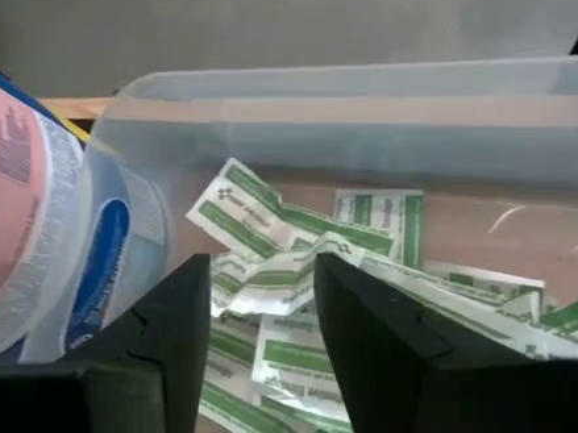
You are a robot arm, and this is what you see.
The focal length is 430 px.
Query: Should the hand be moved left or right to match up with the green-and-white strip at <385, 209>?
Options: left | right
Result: right
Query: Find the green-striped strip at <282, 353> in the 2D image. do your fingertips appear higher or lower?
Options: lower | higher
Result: higher
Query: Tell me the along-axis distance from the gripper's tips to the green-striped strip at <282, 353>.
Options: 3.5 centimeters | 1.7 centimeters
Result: 1.7 centimeters
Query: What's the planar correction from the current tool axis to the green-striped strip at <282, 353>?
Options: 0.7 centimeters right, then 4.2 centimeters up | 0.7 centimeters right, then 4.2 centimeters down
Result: 0.7 centimeters right, then 4.2 centimeters down
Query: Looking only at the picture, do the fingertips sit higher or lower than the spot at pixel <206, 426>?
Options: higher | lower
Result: higher
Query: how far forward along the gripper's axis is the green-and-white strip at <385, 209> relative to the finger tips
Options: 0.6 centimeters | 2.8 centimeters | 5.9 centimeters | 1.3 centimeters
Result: 5.9 centimeters
